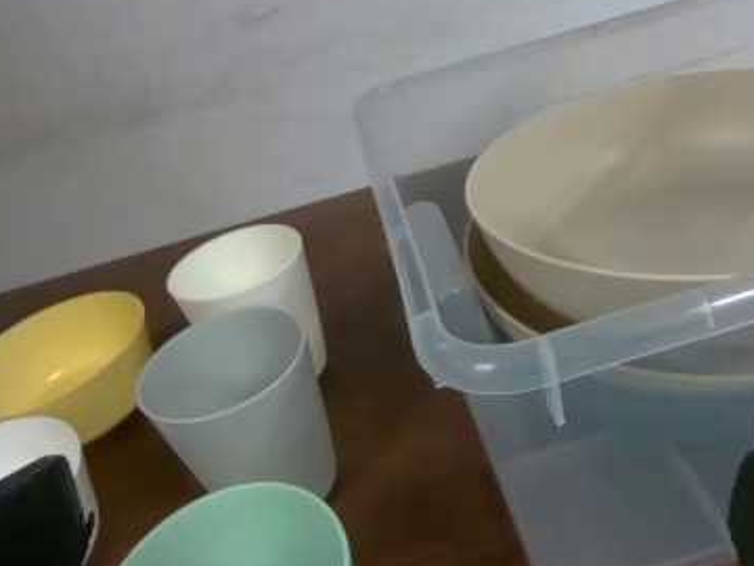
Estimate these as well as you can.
Work out where to send the fingers, relative to themselves, to reach the teal cup.
(1) left by 2.3 in, then up by 5.0 in, then forward by 3.6 in (2) right by 2.3 in, then down by 5.0 in, then forward by 3.6 in (3) right by 2.3 in, then up by 5.0 in, then forward by 3.6 in (4) left by 2.3 in, then down by 5.0 in, then forward by 3.6 in
(4) left by 2.3 in, then down by 5.0 in, then forward by 3.6 in
